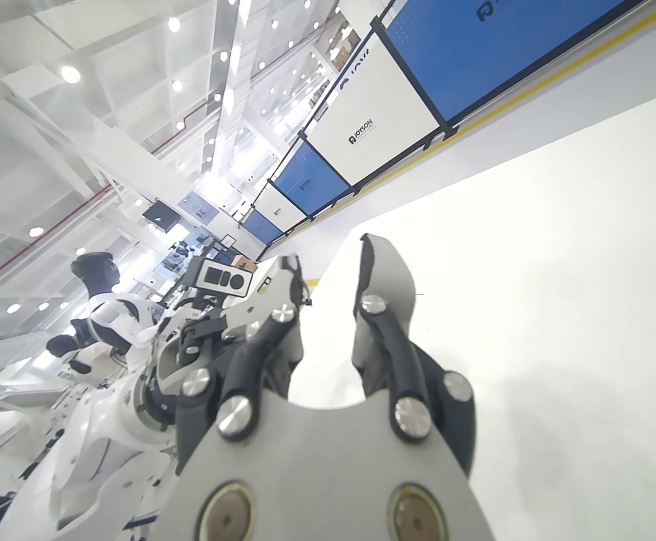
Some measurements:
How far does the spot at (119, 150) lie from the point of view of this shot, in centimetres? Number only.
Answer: 431
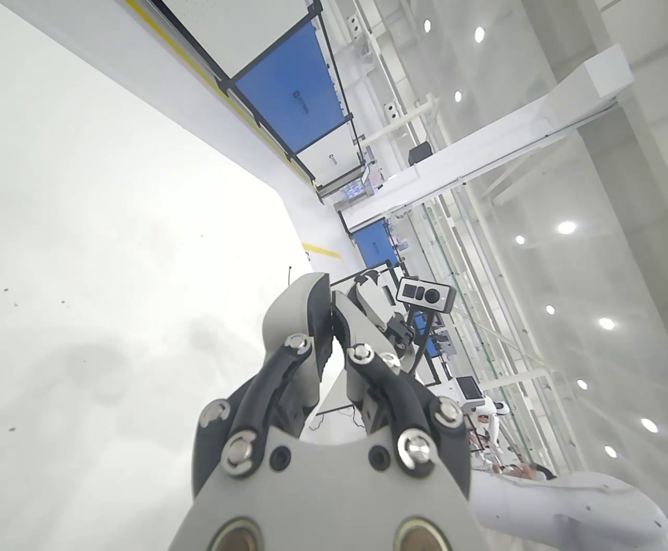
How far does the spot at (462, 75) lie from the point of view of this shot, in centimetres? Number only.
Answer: 305
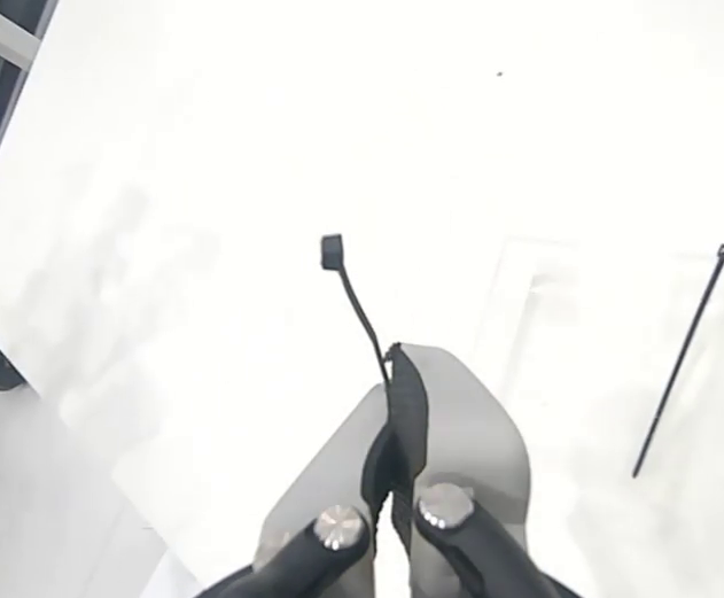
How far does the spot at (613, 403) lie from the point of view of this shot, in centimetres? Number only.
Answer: 22
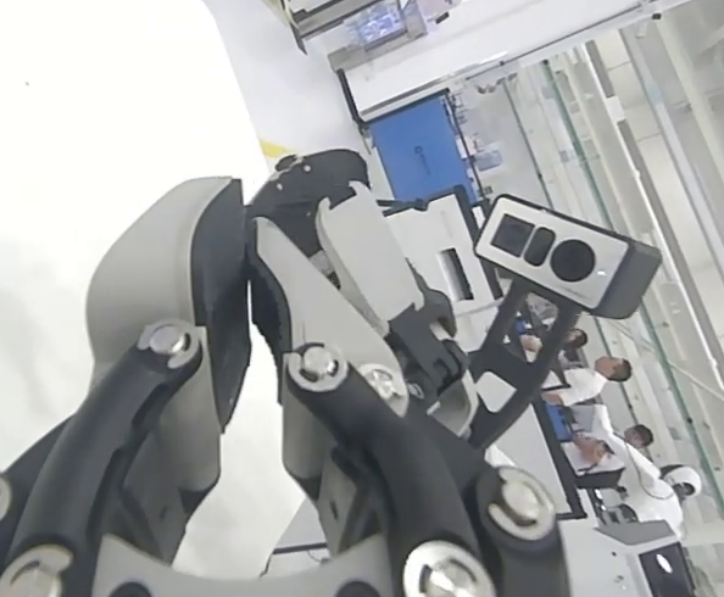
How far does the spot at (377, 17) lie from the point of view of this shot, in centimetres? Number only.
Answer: 352
